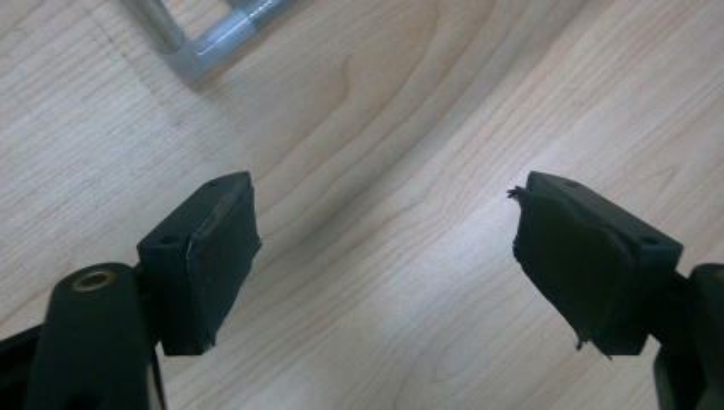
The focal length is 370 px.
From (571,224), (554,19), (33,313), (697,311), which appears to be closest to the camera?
(697,311)

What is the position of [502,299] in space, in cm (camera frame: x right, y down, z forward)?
(6.2, 4.2, 16.4)

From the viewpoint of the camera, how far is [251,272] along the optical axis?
14.9 cm

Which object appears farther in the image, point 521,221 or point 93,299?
point 521,221

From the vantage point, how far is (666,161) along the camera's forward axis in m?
0.18

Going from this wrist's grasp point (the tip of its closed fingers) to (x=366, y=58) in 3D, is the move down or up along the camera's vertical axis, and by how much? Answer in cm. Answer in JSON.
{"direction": "up", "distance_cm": 5.8}

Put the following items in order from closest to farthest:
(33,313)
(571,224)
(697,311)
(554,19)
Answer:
(697,311), (571,224), (33,313), (554,19)

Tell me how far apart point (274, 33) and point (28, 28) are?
9.2 centimetres

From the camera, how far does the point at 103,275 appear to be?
7.0cm

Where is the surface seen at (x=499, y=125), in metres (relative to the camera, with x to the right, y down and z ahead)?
(0.062, -0.036, 0.166)

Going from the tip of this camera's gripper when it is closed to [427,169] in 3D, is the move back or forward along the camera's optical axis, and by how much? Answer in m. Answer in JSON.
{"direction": "forward", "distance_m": 0.053}

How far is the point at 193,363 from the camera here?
0.14 m

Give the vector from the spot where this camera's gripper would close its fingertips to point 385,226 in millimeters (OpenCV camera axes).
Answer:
(5, 14, 49)

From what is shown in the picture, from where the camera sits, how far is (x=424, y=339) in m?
0.16

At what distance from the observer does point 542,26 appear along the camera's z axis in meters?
0.17

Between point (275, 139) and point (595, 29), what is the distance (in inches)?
6.22

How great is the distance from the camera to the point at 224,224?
8.5 cm

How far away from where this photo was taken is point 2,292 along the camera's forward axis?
0.14 meters

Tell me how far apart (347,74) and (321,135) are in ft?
0.09

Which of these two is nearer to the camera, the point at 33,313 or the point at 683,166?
the point at 33,313

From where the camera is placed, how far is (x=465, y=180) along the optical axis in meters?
0.16

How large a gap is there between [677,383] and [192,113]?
0.534 ft

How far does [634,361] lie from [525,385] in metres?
0.06

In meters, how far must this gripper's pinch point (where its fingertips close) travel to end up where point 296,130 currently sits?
0.06

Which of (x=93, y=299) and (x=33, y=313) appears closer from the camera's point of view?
(x=93, y=299)

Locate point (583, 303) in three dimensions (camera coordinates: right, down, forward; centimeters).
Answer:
(4.8, 2.1, 7.9)

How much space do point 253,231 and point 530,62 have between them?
14.5cm
